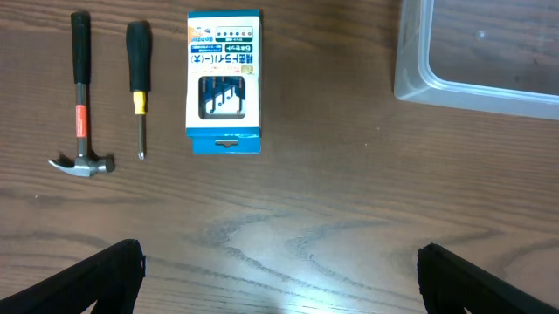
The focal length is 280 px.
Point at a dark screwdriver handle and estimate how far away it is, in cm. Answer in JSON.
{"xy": [138, 30], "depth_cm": 30.7}
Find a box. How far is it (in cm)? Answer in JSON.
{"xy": [224, 30], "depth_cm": 29.2}
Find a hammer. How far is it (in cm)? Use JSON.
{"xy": [84, 167], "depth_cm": 30.6}
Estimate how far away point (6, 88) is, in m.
0.328
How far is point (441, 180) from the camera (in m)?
0.301
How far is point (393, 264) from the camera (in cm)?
30.2
